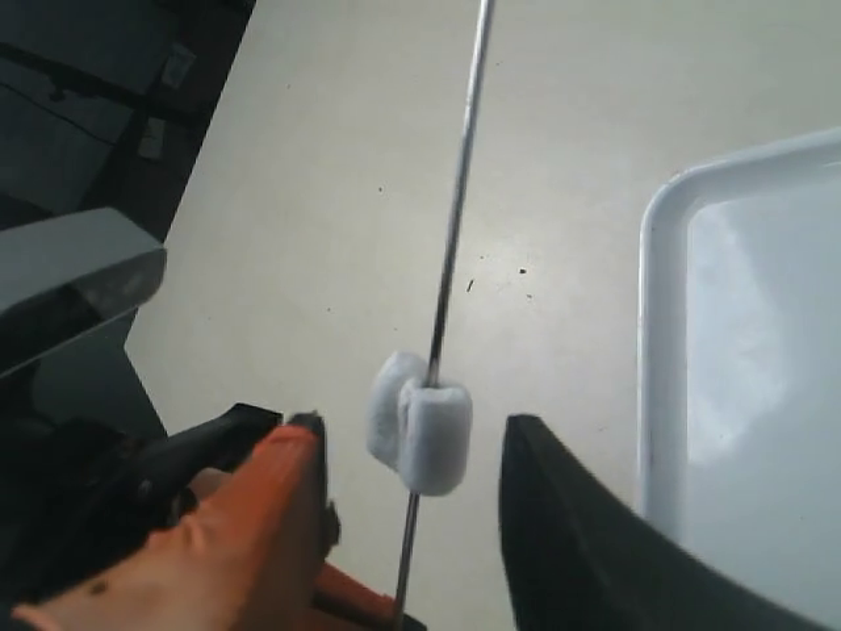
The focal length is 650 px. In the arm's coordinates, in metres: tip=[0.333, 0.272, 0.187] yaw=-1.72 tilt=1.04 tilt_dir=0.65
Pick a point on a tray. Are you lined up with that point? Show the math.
Tray: at (740, 259)
Spot straight below the gripper: (820, 478)
Error right in the image ≈ -0.019 m
Error up in the image ≈ 0.091 m
Image right, in the arm's axes = (cos(yaw), sin(yaw)) = (cos(-1.72), sin(-1.72)) = (-0.149, -0.989)
Image up, in the arm's axes = (-sin(yaw), cos(yaw)) = (0.989, -0.149)
Move = error right × image right + error up × image up = -0.019 × (-0.149, -0.989) + 0.091 × (0.989, -0.149) = (0.093, 0.005) m
Goal = tip + move = (0.333, 0.272) + (0.093, 0.005) = (0.426, 0.277) m
Distance to move = √(0.093² + 0.005²) = 0.093 m
Lined up (within 0.02 m)? 0.093 ≥ 0.02, so no
